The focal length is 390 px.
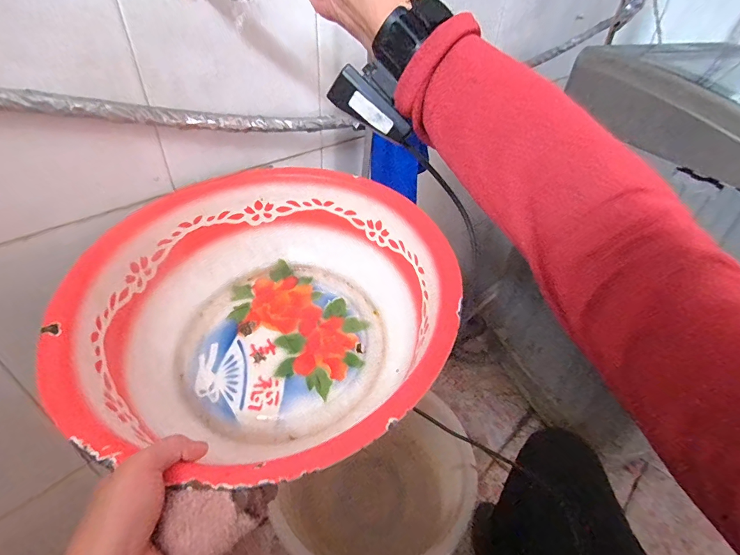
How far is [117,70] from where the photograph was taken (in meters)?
0.403

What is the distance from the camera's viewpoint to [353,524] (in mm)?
895

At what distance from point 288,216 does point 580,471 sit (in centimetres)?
56.7

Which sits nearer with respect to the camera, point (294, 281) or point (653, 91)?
point (294, 281)

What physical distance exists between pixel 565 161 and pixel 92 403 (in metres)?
0.395

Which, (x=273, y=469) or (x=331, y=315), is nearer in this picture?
(x=273, y=469)

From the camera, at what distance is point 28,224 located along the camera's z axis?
0.427m

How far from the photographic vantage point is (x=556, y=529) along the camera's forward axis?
0.566 metres

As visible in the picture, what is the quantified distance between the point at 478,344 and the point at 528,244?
1112mm

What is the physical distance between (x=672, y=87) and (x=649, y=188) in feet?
1.944

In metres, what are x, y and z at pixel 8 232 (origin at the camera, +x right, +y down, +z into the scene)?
(-0.391, -0.049, 0.417)

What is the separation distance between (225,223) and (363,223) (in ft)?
0.620

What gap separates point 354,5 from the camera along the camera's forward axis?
10.72 inches

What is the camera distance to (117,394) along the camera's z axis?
360 millimetres

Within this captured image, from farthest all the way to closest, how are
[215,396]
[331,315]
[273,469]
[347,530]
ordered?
[347,530], [331,315], [215,396], [273,469]

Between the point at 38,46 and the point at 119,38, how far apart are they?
0.070m

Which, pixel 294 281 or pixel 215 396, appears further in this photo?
pixel 294 281

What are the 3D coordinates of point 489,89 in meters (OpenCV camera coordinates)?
(0.075, -0.119, 0.243)

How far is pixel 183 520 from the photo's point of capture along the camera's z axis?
0.789 feet

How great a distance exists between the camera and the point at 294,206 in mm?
541

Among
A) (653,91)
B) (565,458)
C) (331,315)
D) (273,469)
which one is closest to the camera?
(273,469)

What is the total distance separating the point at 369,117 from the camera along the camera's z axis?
299mm

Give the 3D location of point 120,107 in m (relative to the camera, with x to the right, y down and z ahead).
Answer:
(-0.264, -0.180, 0.407)
